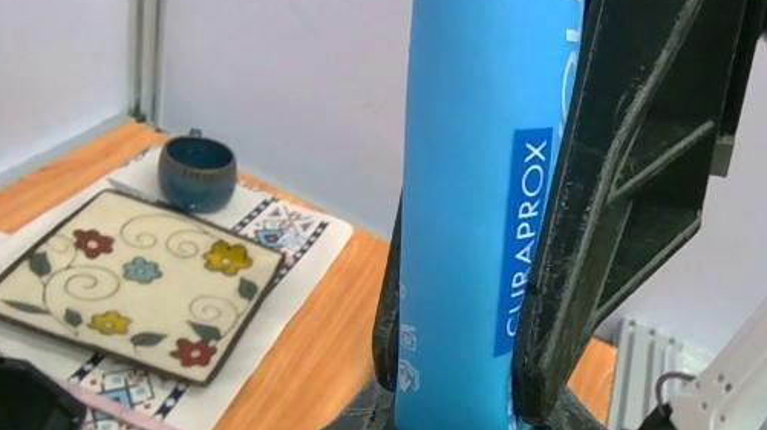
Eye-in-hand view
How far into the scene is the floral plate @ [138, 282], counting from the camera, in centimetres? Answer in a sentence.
Measured from the camera, the floral plate @ [138, 282] is 65.3cm away.
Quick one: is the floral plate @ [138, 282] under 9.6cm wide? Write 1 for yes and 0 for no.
0
